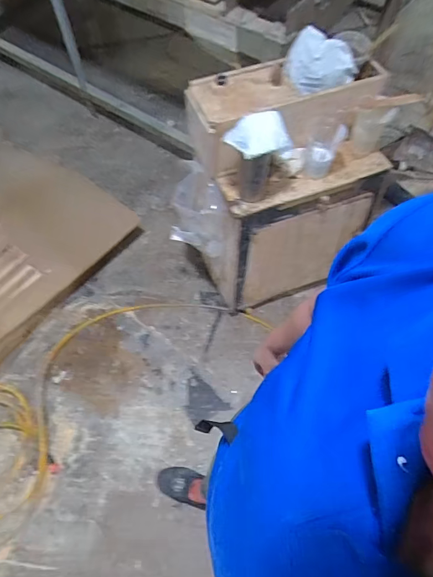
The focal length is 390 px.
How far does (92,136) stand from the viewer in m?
2.054

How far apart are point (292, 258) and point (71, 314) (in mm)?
883

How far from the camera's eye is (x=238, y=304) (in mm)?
1506

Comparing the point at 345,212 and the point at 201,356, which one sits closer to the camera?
the point at 345,212

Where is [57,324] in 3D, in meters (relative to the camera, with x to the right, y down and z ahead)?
(-0.622, 0.140, 1.540)

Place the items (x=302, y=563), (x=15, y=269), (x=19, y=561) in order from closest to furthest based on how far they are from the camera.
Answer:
(x=302, y=563) < (x=19, y=561) < (x=15, y=269)

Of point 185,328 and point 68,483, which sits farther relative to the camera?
point 185,328

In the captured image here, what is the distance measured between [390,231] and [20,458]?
56.22 inches

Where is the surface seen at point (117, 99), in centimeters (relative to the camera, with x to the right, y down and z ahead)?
(-49.4, -94.5, 196.8)

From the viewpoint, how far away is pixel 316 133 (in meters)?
1.120

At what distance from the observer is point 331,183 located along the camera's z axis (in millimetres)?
1136

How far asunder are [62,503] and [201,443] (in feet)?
1.544

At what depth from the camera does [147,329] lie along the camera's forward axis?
60.33 inches

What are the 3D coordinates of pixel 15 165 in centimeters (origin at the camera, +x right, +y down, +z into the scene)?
(-89.2, -54.3, 174.4)

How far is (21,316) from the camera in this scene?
147.2cm

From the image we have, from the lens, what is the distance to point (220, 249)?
131.1 cm

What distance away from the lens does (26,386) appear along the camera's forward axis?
1.418 m

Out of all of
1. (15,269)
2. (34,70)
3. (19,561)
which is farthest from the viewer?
(34,70)

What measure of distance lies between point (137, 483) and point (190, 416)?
0.876 ft

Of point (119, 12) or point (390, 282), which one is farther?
point (119, 12)

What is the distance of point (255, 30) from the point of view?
1.249 meters

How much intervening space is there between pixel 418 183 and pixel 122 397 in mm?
1605

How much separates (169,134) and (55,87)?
2.334 ft
